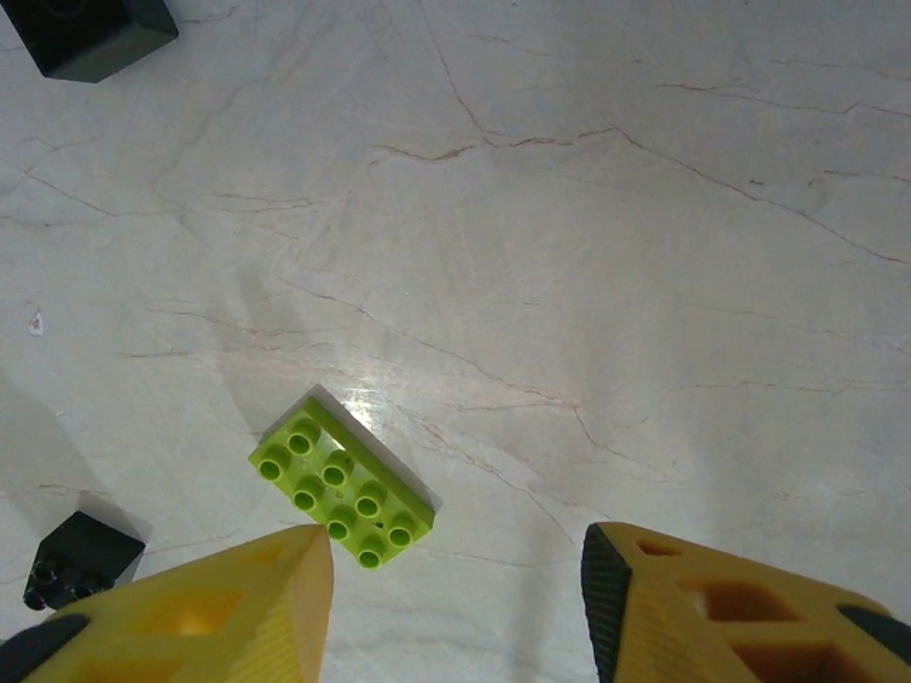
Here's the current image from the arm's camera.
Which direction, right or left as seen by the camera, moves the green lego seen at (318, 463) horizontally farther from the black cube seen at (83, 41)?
right
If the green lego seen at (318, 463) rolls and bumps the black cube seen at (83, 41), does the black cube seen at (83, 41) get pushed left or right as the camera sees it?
left
